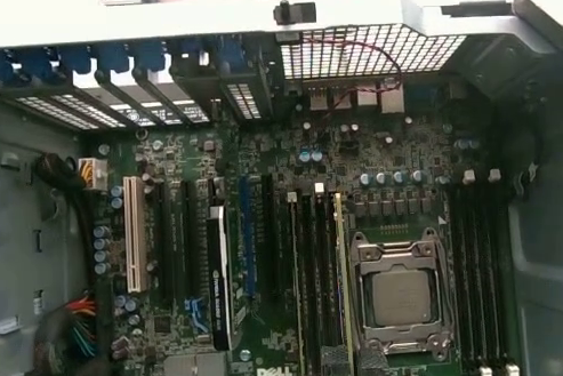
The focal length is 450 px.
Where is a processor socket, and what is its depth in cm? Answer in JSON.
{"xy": [400, 277], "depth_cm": 34.4}
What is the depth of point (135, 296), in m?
0.343
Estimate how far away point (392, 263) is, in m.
0.346
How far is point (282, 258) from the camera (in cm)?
34.8
